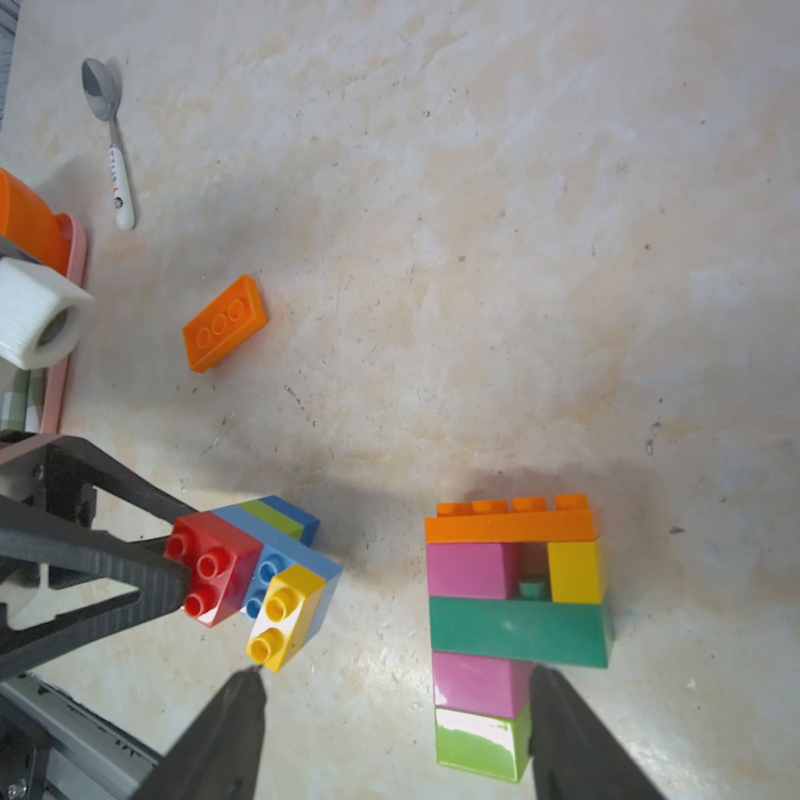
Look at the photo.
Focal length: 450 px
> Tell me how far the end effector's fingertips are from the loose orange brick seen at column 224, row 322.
approximately 246 mm
